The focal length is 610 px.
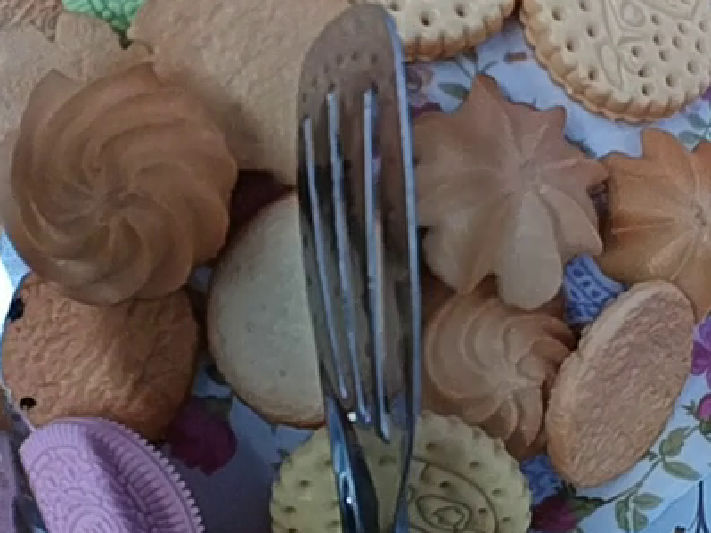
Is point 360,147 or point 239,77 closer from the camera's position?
point 360,147

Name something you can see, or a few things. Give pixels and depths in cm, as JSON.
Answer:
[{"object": "golden swirl cookie", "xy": [111, 188], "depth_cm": 8.6}, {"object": "pink cookie", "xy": [111, 524], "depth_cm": 9.6}]

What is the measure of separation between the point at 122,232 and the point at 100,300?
0.014 meters

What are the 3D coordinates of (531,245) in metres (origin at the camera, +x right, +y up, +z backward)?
(0.031, 0.004, -0.103)

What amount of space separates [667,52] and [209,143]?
0.093m

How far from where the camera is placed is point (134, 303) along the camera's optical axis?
0.348 feet

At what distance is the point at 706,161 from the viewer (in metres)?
0.114

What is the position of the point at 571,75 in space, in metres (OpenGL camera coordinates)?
(0.043, 0.038, -0.112)

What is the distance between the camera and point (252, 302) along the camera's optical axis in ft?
0.342

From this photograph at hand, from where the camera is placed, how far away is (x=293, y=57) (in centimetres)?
10.0

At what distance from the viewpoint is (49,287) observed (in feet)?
0.349

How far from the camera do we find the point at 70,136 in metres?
0.084

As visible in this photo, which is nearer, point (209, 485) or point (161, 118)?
point (161, 118)

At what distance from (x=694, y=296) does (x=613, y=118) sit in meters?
0.041

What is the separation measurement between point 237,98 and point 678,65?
0.292ft

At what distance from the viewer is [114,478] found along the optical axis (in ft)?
0.314

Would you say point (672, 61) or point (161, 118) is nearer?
point (161, 118)

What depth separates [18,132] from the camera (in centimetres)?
8.7
